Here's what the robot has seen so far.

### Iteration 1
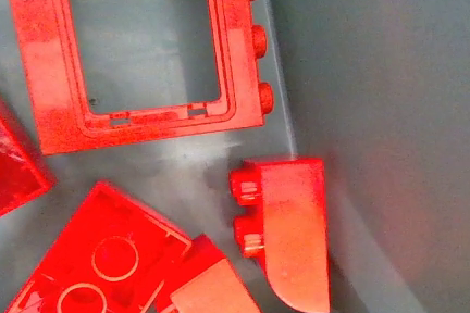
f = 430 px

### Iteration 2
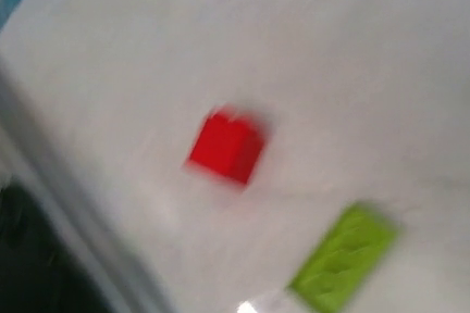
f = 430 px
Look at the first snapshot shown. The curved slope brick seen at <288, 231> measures 2.8 cm across.
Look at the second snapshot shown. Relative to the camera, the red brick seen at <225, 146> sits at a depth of 25.9 cm.
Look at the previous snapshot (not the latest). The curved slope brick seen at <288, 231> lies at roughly 12.9 cm from the camera.
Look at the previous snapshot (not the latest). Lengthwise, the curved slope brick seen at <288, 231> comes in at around 4.4 cm.
